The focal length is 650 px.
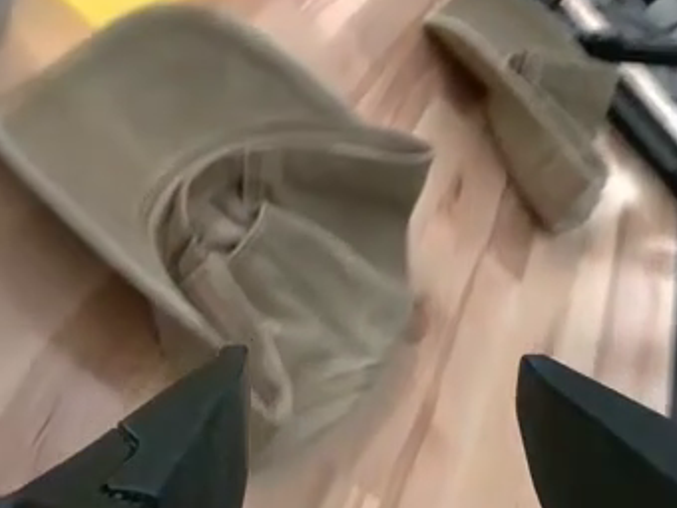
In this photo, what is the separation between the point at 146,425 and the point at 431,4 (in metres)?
0.56

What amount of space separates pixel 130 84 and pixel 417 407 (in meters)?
0.24

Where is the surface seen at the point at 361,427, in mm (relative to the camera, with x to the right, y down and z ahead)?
(13, 95, 350)

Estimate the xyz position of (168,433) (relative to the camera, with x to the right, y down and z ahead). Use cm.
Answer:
(-2.0, 2.1, 7.4)

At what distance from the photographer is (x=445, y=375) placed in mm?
402

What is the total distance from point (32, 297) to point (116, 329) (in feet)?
0.12

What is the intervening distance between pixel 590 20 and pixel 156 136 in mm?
605

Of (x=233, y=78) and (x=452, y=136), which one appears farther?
(x=452, y=136)

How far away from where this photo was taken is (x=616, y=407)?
0.274 ft

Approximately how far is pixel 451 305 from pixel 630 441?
1.183 ft

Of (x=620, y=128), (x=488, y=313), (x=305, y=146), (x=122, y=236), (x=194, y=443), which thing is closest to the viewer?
(x=194, y=443)

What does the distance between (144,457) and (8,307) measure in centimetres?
23.4

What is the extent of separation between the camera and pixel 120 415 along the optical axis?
0.915 ft

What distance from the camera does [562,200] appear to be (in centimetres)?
52.2

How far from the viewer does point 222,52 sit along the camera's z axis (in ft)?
1.11

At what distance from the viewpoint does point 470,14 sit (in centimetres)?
57.9

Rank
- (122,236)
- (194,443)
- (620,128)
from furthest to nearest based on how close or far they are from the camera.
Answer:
(620,128)
(122,236)
(194,443)

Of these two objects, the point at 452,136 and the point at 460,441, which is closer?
the point at 460,441

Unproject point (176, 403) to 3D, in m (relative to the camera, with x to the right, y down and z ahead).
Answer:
(-0.021, 0.019, 0.083)

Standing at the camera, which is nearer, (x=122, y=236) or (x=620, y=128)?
(x=122, y=236)

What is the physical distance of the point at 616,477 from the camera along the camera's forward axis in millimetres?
76

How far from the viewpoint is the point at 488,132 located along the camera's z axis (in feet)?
1.79

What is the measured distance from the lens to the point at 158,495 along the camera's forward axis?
0.06 m
